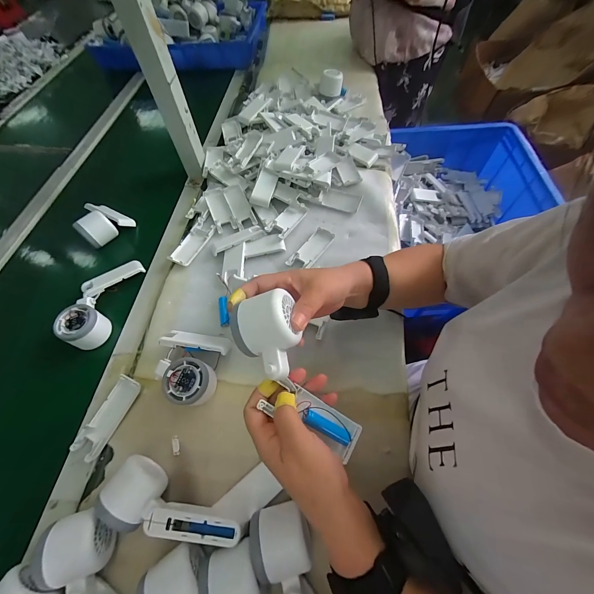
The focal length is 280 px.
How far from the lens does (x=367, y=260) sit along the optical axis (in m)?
0.364

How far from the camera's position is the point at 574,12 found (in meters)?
1.253

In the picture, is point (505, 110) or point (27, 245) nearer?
point (27, 245)

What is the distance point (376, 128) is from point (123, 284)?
2.072ft

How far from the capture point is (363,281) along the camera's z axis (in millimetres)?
346

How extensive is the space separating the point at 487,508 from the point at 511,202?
0.757 m

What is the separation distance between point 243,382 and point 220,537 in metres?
0.170

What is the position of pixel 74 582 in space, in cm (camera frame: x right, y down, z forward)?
(-22.5, 28.7, 27.9)

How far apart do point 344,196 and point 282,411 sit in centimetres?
44.4

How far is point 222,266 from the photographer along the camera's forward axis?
48.9cm

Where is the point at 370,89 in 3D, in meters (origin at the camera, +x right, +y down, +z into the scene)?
(0.206, -0.585, 0.782)

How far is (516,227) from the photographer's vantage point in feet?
0.960

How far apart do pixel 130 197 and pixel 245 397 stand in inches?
24.06

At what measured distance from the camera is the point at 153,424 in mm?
376

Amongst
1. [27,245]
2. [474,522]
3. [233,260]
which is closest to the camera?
[474,522]

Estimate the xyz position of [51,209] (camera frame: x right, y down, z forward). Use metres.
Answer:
(-0.539, -0.192, 0.591)

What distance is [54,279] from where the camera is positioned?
54.8 cm

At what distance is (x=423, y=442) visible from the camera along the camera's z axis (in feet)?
0.873

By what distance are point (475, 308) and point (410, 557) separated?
22.2 cm

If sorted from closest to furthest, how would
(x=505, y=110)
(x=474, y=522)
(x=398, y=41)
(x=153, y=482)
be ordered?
(x=474, y=522), (x=153, y=482), (x=398, y=41), (x=505, y=110)

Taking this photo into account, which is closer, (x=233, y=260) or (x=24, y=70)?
(x=233, y=260)

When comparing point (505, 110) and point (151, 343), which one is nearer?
point (151, 343)

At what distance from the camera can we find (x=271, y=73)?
0.830 metres
